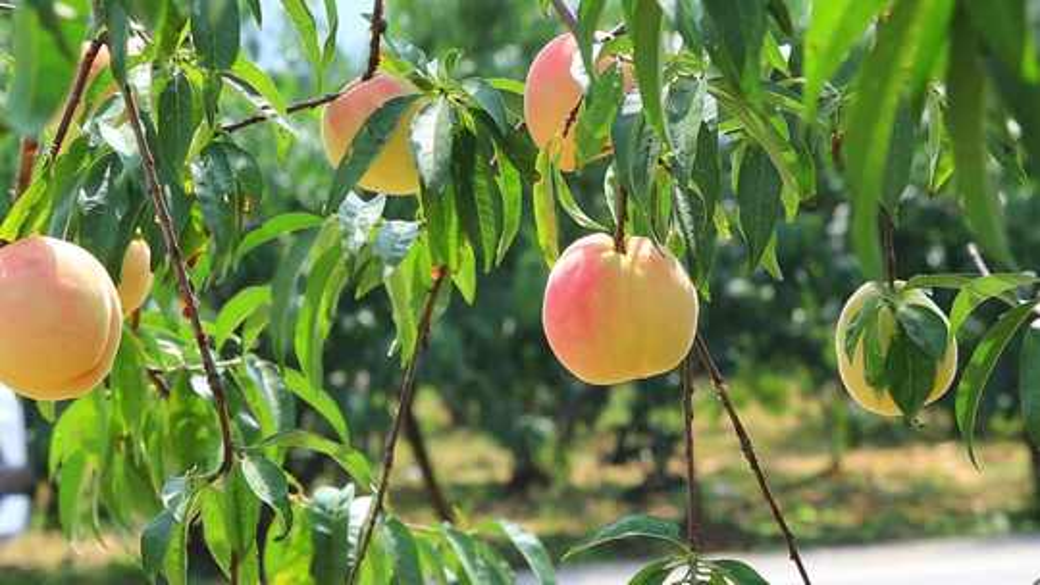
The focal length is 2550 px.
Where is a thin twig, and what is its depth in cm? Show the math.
Position in the image: (182, 274)
Endpoints: (124, 85), (228, 470)
Size in the image = √((228 - 124)² + (470 - 85)²) = 399 px
Physical size ≈ 20.4 cm
Distance from the camera = focal length · physical size / size in the image = 2550 · 20.4 / 399 = 130.4 cm
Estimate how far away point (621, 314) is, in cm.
133.7
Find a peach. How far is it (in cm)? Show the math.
Position in the image: (619, 310)
Endpoints: (546, 297), (696, 324)
Size in the image = √((696 - 546)² + (324 - 297)²) = 152 px
Physical size ≈ 8.1 cm
Distance from the camera = focal length · physical size / size in the image = 2550 · 8.1 / 152 = 135.9 cm
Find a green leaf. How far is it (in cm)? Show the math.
Position in the image: (973, 143)
Endpoints: (956, 16), (992, 256)
Size in the image = √((992 - 956)² + (256 - 16)²) = 243 px
Physical size ≈ 8.7 cm
Distance from the camera = focal length · physical size / size in the image = 2550 · 8.7 / 243 = 91.3 cm
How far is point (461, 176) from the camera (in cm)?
133.8
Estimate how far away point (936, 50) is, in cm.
93.0
